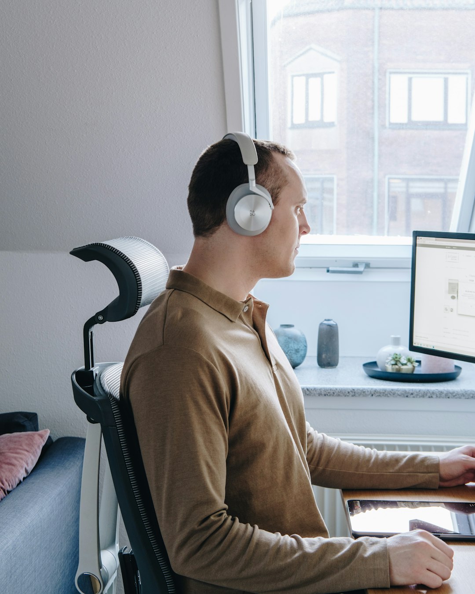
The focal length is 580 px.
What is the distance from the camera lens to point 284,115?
2.08m

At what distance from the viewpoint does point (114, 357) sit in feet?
6.91

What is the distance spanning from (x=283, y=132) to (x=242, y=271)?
1.13 meters

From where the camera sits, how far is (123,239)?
1.05 meters

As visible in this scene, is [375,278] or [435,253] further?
[375,278]

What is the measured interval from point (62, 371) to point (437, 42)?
1.73 meters

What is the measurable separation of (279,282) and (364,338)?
15.1 inches

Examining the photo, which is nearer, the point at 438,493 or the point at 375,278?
the point at 438,493

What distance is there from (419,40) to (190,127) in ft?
2.73

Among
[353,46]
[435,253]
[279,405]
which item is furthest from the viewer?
[353,46]

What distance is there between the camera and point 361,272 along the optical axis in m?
2.17

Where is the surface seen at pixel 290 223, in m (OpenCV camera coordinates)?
(0.11, -0.15, 1.18)

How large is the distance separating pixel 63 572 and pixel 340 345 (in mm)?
1212

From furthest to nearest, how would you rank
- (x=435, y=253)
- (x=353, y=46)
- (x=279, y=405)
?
(x=353, y=46) > (x=435, y=253) > (x=279, y=405)

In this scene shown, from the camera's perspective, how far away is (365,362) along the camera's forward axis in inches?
83.4

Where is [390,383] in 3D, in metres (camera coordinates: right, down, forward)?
(0.50, 0.28, 1.90)

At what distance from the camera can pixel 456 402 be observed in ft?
6.15

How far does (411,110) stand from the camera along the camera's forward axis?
6.72 feet

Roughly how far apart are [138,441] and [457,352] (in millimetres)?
1077

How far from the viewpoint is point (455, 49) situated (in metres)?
1.95

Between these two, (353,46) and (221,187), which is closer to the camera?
(221,187)

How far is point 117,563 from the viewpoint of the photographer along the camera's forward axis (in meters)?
1.06

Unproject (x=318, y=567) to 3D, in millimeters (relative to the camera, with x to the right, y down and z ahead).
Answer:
(120, 400, 867)
